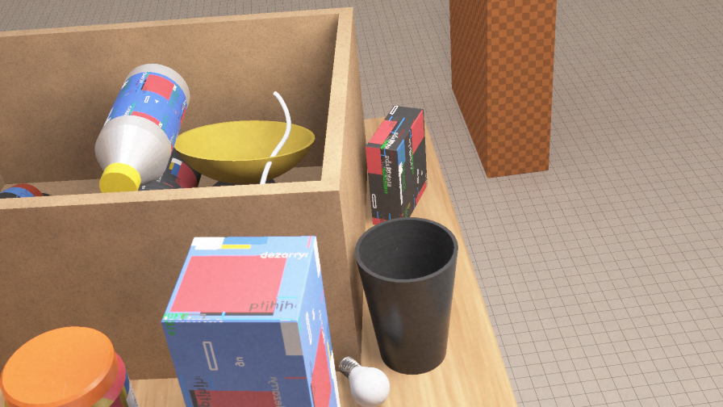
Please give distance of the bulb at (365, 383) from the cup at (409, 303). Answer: approximately 2.7 inches
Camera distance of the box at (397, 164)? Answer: approximately 30.6 inches
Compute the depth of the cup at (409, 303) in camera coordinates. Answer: approximately 24.3 inches
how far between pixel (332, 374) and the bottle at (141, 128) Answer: approximately 11.2 inches
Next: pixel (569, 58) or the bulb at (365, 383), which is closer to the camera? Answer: the bulb at (365, 383)
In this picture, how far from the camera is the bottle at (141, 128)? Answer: approximately 28.3 inches
